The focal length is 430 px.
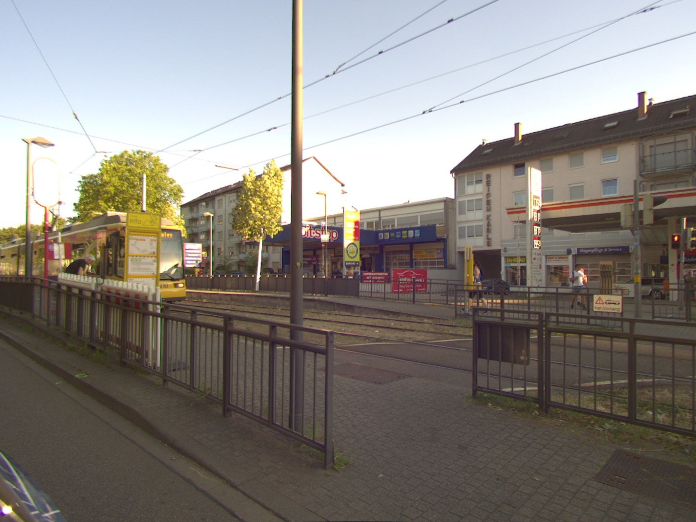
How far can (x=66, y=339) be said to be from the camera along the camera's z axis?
26.1 ft

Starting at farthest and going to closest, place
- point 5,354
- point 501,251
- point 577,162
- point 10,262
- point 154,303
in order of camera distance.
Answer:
point 501,251, point 577,162, point 10,262, point 5,354, point 154,303

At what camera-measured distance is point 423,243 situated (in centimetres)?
4513

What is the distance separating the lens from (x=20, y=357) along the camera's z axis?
7643 mm

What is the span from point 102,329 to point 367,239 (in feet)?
134

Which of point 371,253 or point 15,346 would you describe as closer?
point 15,346

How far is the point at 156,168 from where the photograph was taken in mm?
57835

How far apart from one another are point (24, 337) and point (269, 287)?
1361 centimetres

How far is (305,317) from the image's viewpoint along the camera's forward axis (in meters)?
14.1

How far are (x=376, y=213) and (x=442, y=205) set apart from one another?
9.27m

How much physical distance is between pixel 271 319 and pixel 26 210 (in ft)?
22.9

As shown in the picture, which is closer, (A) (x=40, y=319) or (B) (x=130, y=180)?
(A) (x=40, y=319)

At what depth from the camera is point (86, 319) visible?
7444 mm

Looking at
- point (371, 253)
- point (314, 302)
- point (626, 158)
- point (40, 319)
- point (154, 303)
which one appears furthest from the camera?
point (371, 253)

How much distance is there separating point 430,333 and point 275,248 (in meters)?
42.9

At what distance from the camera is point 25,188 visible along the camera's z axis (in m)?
11.4

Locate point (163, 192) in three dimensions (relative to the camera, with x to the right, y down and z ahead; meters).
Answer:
(-23.52, -8.55, 56.02)

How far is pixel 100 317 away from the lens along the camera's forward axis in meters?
7.10

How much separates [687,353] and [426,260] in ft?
125

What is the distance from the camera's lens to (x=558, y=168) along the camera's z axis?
36492 millimetres

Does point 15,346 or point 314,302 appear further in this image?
point 314,302

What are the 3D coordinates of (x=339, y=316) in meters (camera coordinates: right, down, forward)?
(-0.27, 1.75, 14.23)

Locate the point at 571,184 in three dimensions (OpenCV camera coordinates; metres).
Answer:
(18.68, -6.21, 35.63)
